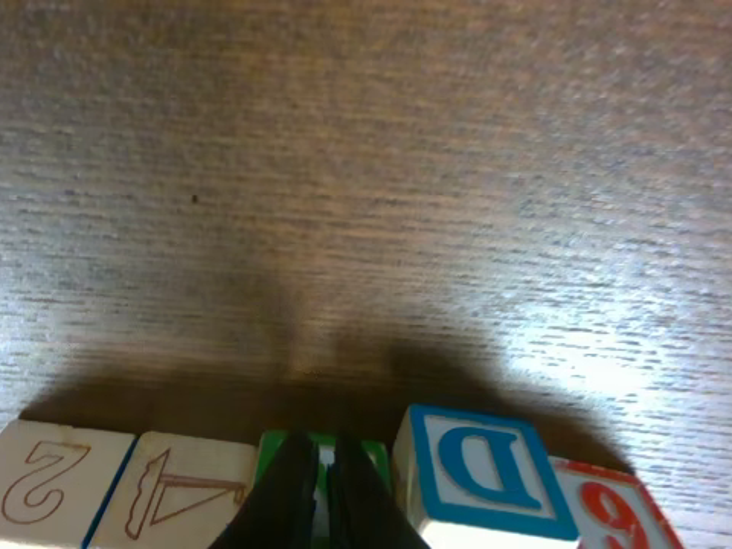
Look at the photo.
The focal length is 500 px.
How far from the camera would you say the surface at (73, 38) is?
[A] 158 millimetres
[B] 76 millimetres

[B] 76 millimetres

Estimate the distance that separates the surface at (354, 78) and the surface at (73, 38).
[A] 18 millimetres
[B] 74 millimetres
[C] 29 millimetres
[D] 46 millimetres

[D] 46 millimetres

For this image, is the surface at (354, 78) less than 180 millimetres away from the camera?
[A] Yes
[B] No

[A] Yes

